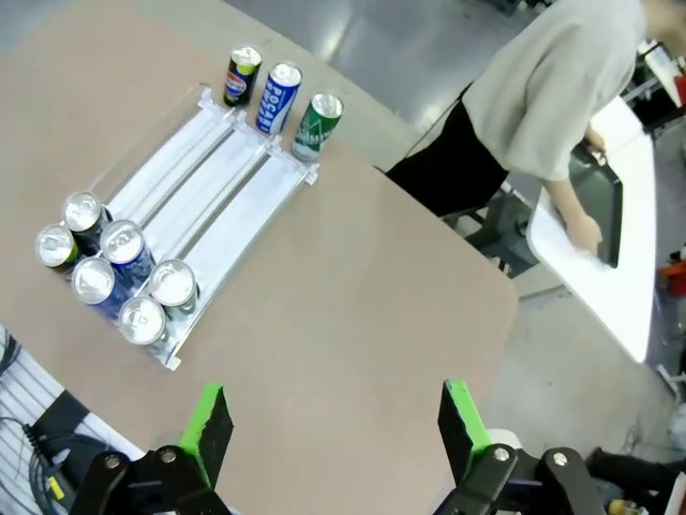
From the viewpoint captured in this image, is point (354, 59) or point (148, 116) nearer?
point (148, 116)

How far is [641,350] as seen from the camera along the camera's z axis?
0.88 metres

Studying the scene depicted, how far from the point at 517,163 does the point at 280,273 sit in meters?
0.56

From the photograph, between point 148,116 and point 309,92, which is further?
point 309,92

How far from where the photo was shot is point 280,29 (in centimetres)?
183.7

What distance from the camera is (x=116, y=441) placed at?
0.55 metres

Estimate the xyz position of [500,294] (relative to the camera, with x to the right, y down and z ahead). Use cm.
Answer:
(30.5, 5.2, 72.3)

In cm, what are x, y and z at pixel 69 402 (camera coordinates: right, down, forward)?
(-47.7, 23.4, 52.9)

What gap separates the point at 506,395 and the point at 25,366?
1931mm

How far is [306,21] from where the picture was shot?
6.294ft

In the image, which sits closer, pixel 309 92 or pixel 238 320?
pixel 238 320

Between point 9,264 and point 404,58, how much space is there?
2.26 metres

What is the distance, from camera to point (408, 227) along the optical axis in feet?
2.24

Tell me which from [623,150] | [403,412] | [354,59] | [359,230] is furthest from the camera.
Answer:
[354,59]

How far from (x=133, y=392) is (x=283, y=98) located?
0.48 m

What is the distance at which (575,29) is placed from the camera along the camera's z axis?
1.728ft

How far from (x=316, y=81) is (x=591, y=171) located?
1371mm

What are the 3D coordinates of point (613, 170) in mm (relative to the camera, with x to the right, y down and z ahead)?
(846, -307, 996)

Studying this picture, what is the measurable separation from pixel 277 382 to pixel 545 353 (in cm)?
187.3

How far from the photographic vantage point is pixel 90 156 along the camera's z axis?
0.52m

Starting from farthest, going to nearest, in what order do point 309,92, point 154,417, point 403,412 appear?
1. point 309,92
2. point 403,412
3. point 154,417

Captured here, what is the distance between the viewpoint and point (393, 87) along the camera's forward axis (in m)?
1.99

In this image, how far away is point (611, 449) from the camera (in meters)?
1.99
